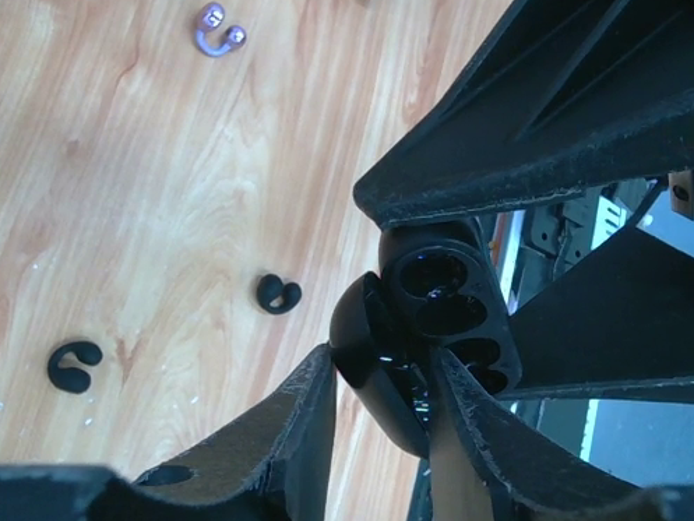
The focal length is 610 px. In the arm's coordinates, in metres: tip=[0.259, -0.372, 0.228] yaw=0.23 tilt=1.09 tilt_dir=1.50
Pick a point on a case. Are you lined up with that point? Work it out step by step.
Case: pixel (433, 314)
Where the gripper would land if lowered straight down: (380, 357)
Gap right in the picture ≈ 0.003 m
Gap up in the picture ≈ 0.010 m
Picture right, in the arm's axes = (cos(yaw), sin(yaw)) = (cos(0.23), sin(0.23)) = (0.974, 0.228)
Picture up, in the arm's axes = (-sin(yaw), cos(yaw)) = (-0.228, 0.974)
Move = gap right × picture right + gap up × picture up = 0.003 × (0.974, 0.228) + 0.010 × (-0.228, 0.974) = (0.001, 0.010) m
New position = tip + move = (0.259, -0.372) + (0.001, 0.010) = (0.260, -0.362) m
Distance to move = √(0.001² + 0.010²) = 0.010 m
Lined up (within 0.02 m)? 0.010 < 0.02, so yes
